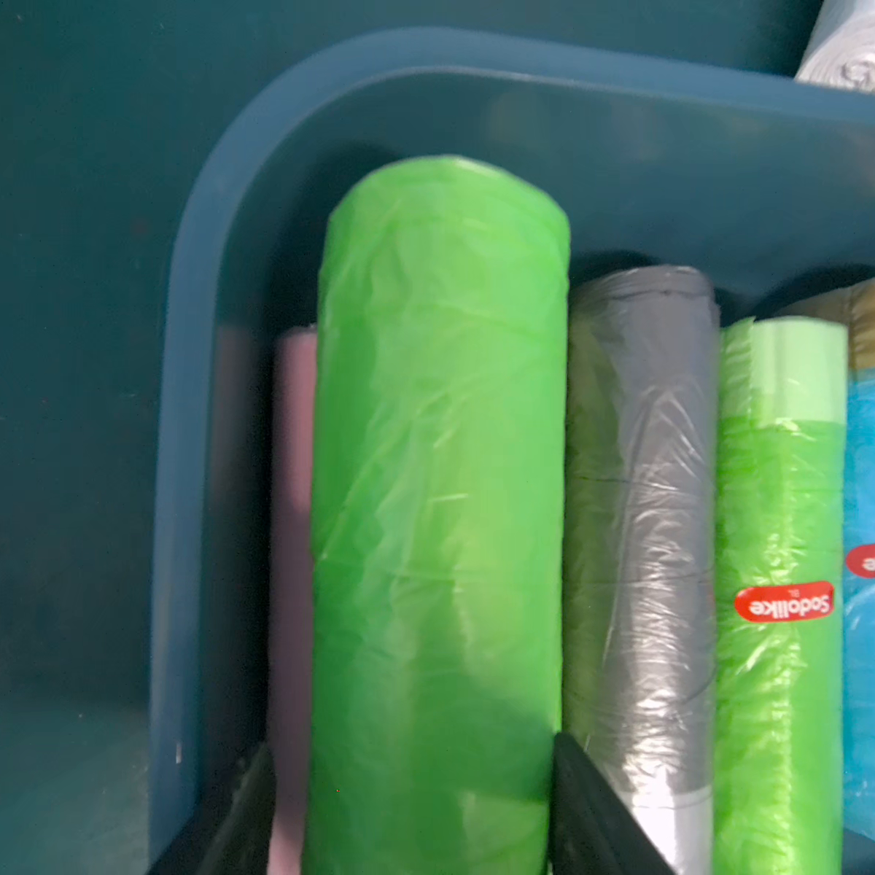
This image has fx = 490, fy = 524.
For the grey roll near <641, 494> to have a smaller x coordinate than the labelled green roll near <779, 530>, which way must the x-axis increase across the image: left or right? Right.
Sweeping the grey roll near <641, 494> farther from the labelled green roll near <779, 530>: fingers go on which side of the grey roll near <641, 494>, right or left, in the camera view? Right.
